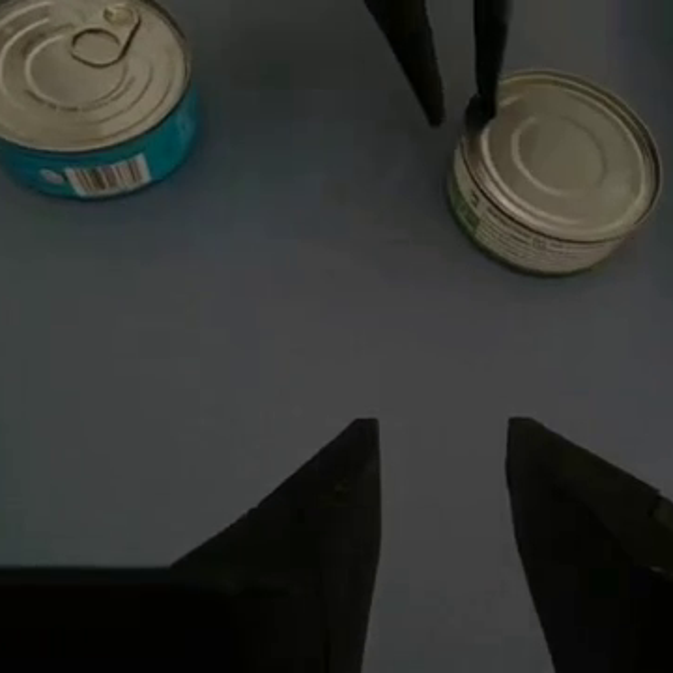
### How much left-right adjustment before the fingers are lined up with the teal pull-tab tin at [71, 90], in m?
Close to 0.128 m left.

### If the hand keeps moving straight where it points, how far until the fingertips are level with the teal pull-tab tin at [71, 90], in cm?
14.9 cm or so.

